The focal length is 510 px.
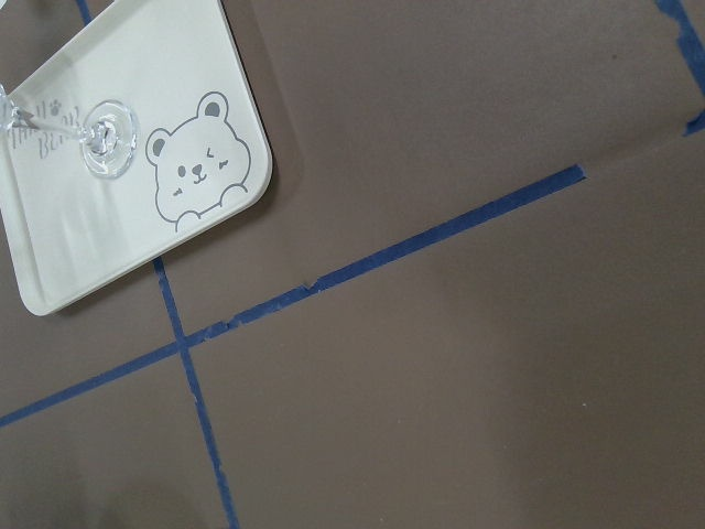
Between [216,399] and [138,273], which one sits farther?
[138,273]

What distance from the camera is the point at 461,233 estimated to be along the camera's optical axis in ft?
1.057

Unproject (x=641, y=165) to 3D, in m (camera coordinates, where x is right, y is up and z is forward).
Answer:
(0.158, 0.053, 0.279)

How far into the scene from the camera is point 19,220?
0.509 metres

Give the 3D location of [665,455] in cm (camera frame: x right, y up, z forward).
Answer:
(16.8, -10.4, 27.3)

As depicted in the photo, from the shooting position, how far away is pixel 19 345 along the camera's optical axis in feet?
1.698

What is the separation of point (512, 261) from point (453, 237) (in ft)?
0.130

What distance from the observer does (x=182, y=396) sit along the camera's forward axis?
0.421 m

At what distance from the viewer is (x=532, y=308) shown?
30.3 centimetres

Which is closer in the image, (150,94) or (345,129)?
(345,129)

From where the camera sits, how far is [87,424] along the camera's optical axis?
0.471 m

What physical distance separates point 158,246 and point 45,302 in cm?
15.4

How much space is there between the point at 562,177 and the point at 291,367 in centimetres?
22.4

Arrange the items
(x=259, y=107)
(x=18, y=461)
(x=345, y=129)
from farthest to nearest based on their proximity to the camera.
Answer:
(x=18, y=461) → (x=259, y=107) → (x=345, y=129)

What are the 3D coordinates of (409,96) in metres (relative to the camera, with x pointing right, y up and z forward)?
(0.037, 0.110, 0.338)

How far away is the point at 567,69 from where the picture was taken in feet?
0.969

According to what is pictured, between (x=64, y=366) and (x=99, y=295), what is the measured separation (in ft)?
0.278

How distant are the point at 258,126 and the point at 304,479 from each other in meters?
0.262

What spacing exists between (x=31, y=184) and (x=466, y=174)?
1.425ft

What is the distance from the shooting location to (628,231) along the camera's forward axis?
0.925 feet

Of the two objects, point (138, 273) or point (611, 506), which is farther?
point (138, 273)

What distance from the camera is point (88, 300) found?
0.472 m

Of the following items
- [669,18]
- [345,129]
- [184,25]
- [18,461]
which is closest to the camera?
[669,18]
